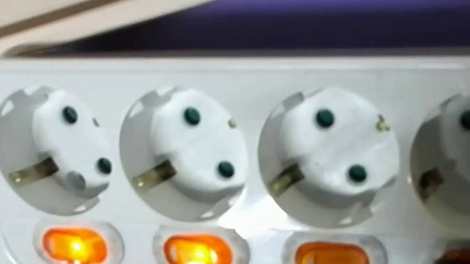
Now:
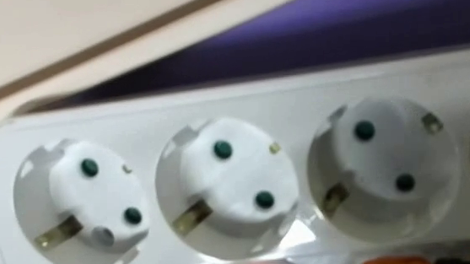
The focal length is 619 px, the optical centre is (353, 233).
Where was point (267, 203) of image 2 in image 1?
[228, 174]
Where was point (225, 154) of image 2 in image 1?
[194, 121]
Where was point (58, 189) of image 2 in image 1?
[40, 130]
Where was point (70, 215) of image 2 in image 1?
[48, 156]
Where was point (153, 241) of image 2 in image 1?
[113, 193]
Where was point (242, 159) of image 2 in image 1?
[208, 128]
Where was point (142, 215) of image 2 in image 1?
[111, 166]
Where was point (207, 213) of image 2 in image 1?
[171, 174]
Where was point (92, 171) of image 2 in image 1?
[72, 119]
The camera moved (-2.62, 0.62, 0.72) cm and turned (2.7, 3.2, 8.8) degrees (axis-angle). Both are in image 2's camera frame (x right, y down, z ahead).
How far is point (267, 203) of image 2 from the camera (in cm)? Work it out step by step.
In image 1: (228, 174)
Lens distortion: small
Corrected for the turn = (228, 174) rotated by (-2.7, -3.2, -8.8) degrees = (187, 225)
Disparity in x = 187 − 267 = -80 px
Pixels from centre = 187 − 353 = -166 px
Depth = (focal length × move right − pixels from centre × move ahead) ÷ disparity = (619 × (-2.62) − (-166) × 0.72) ÷ (-80) = (-1621.78 − (-119.52)) ÷ (-80) = -1502.26 ÷ (-80) = 18.8 cm
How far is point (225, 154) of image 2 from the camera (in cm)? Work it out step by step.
In image 1: (194, 121)
Lens distortion: small
Corrected for the turn = (194, 121) rotated by (-2.7, -3.2, -8.8) degrees = (145, 178)
Disparity in x = 145 − 225 = -80 px
Pixels from centre = 145 − 353 = -208 px
Depth = (focal length × move right − pixels from centre × move ahead) ÷ disparity = (619 × (-2.62) − (-208) × 0.72) ÷ (-80) = (-1621.78 − (-149.76)) ÷ (-80) = -1472.02 ÷ (-80) = 18.4 cm
